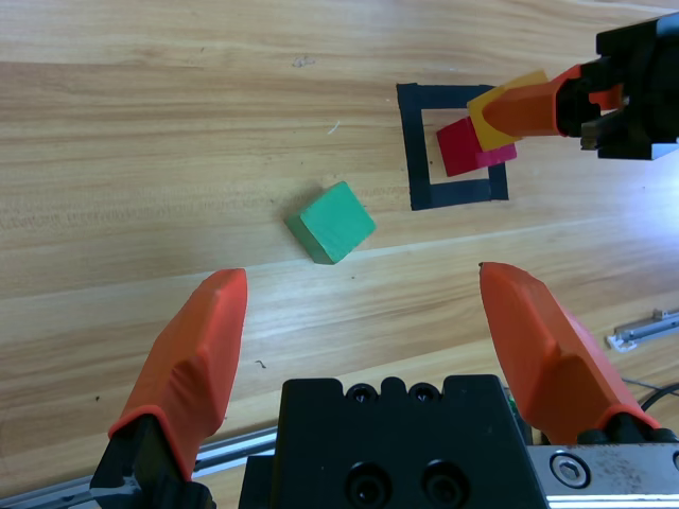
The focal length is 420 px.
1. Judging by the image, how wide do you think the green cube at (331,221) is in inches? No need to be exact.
roughly 2 in
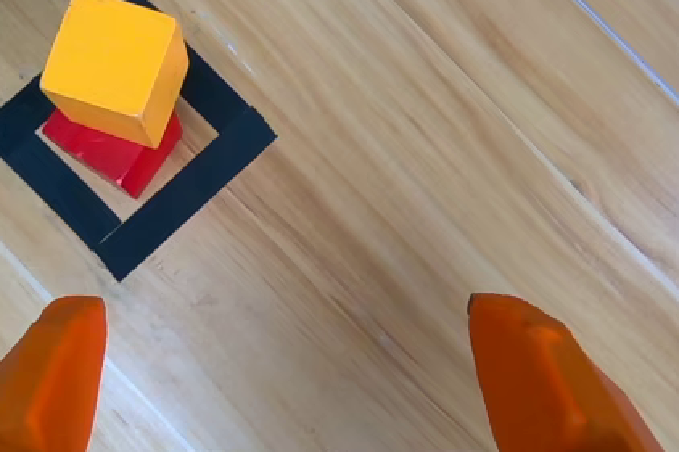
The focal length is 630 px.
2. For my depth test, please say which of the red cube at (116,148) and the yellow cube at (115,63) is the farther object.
the red cube
